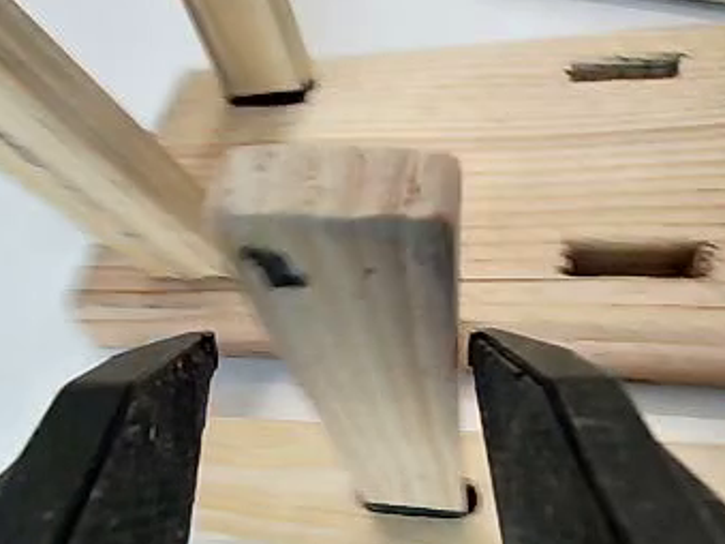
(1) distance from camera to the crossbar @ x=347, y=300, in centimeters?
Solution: 8.8 centimeters
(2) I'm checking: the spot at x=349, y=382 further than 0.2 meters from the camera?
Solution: no
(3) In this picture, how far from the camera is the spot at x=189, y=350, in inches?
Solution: 3.6 inches
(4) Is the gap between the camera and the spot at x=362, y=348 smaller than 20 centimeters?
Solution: yes
